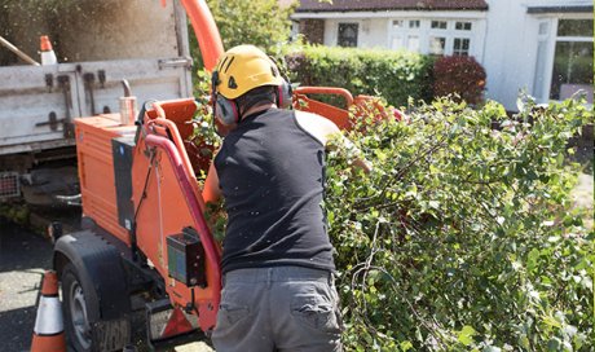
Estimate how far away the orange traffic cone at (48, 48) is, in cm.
591.4
